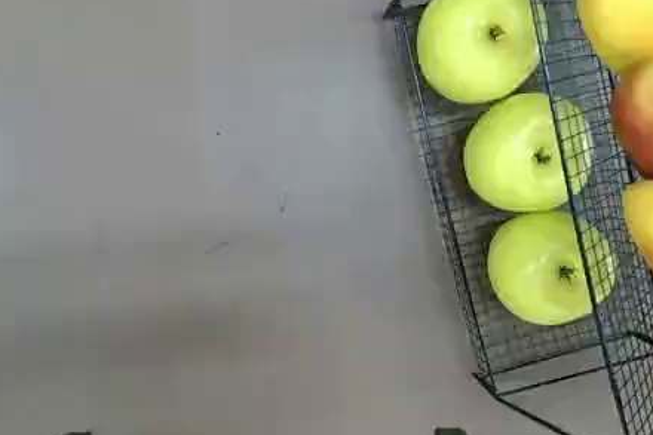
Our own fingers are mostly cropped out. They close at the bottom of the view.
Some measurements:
Lateral offset direction of the green apple seen at (535, 266) relative to the TCP: left or right? right
how far r the fingers from the fruit seen at (480, 52)
Use cm. A rough figure will do. Just the number. 43
If the hand keeps moving straight where it points, how far until the fingertips are level with the green apple seen at (535, 266)? Use cm. A rough figure will do. Just the number. 37
